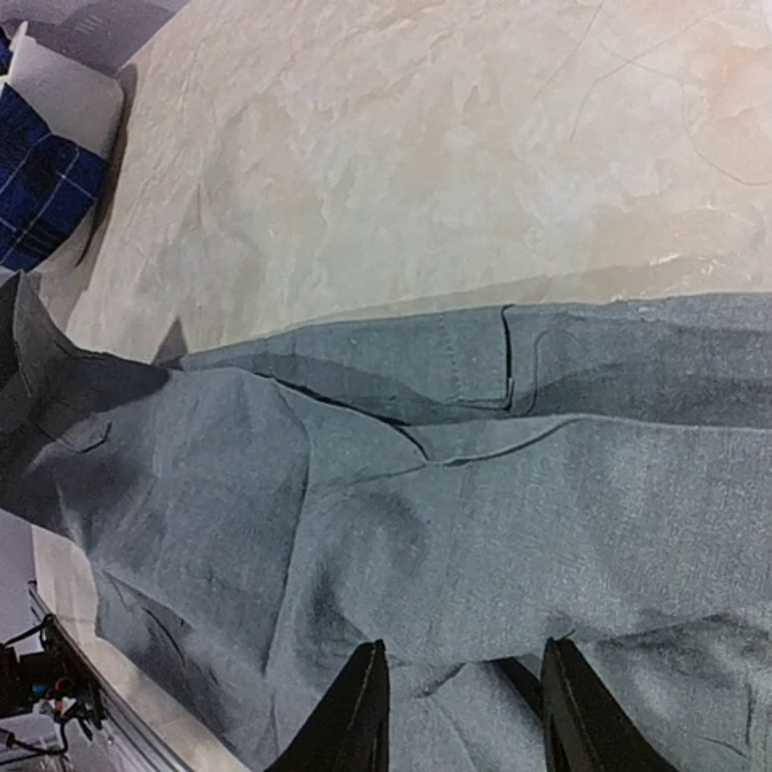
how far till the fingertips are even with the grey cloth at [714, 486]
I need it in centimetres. 3.3 cm
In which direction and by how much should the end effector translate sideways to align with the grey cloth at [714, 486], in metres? Right: 0.059 m
